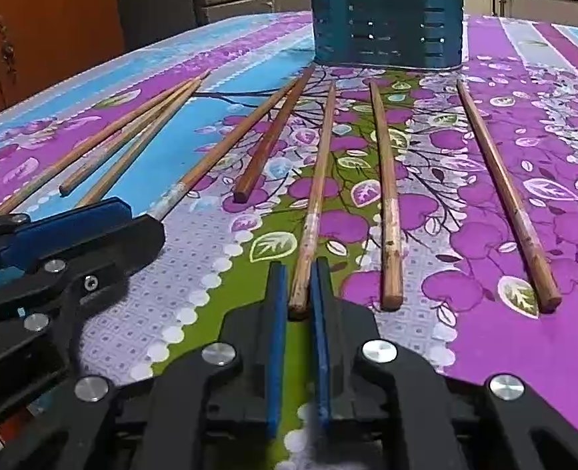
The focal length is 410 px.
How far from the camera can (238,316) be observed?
0.101 meters

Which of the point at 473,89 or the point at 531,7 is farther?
the point at 531,7

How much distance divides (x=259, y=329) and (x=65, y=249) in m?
0.075

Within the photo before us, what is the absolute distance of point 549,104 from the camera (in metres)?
0.245

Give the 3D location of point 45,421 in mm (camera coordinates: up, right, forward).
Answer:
(-34, -42, 57)

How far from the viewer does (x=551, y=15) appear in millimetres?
1213

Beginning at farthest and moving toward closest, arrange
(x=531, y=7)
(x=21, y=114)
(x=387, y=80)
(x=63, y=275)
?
(x=531, y=7), (x=21, y=114), (x=387, y=80), (x=63, y=275)

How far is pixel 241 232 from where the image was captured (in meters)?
0.165

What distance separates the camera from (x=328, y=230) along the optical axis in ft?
0.523

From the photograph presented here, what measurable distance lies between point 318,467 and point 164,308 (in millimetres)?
75

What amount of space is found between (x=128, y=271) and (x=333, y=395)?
0.327ft

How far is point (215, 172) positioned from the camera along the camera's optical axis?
0.687 feet

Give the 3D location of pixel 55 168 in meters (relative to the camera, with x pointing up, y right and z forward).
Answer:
(0.038, -0.150, 0.229)

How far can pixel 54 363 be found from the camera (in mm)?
85

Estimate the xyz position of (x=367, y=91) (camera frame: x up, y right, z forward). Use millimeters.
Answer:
(108, 59, 293)

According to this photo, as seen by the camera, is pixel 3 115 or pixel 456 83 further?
pixel 3 115

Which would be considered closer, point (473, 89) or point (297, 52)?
point (473, 89)

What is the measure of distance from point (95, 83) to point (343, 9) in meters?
0.309

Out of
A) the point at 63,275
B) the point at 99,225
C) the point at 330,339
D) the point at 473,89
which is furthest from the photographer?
the point at 473,89

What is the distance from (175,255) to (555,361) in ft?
0.452

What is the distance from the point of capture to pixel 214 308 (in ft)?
0.434

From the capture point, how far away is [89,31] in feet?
2.883

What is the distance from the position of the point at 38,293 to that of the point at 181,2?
1066 mm
